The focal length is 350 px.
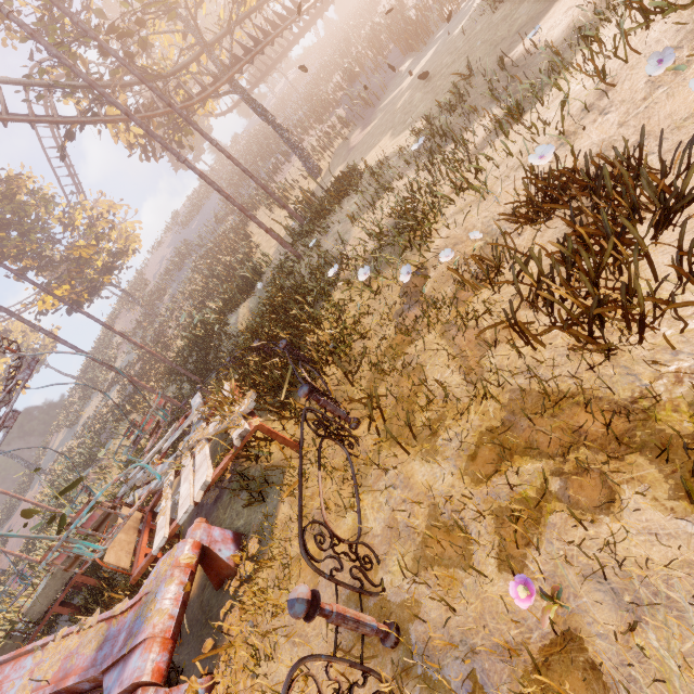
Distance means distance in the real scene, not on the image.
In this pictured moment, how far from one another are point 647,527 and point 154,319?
43609 millimetres

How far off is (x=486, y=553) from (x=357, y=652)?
3.73ft

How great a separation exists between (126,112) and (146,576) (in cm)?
965

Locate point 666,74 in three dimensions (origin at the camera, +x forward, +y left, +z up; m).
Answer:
(3.20, -2.95, 2.52)

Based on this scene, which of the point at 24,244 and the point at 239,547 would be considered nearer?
the point at 239,547

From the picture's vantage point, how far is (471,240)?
4.27m

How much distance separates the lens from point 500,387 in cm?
267

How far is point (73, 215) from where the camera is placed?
32312mm

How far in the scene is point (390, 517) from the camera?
2721mm

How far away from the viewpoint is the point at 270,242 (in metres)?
21.2

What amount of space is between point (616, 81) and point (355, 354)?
4.14m

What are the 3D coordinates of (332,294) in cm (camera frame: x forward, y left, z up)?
(672, 28, 102)

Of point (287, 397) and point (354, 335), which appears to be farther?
point (287, 397)

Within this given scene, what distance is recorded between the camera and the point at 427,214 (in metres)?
5.28

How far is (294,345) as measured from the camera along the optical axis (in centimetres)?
652

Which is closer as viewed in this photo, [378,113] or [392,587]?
[392,587]

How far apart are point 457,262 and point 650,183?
7.02ft

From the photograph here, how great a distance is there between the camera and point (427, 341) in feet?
12.2

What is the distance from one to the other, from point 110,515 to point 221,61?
2259cm

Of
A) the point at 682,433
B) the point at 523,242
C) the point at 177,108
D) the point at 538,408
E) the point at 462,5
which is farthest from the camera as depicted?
the point at 462,5

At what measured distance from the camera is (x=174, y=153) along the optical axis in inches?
340

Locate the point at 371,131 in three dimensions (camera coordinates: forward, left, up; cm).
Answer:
(1609, -113, 998)

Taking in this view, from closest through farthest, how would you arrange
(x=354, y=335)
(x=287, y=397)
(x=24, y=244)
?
(x=354, y=335)
(x=287, y=397)
(x=24, y=244)
